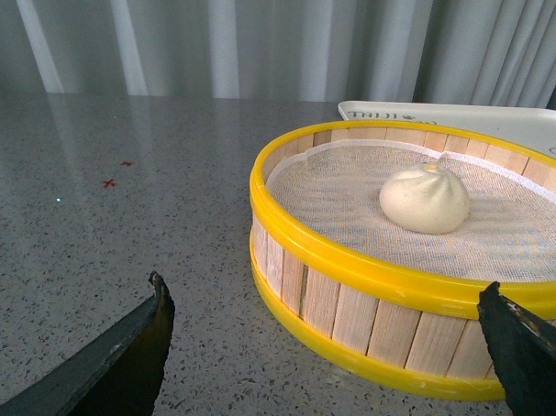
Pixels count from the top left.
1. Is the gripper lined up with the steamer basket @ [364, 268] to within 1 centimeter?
No.
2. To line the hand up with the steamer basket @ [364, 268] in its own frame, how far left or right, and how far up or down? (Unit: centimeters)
Right 2.2 centimeters; down 2.3 centimeters.
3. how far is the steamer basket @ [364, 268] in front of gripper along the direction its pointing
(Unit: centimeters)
About 4.6 centimeters.
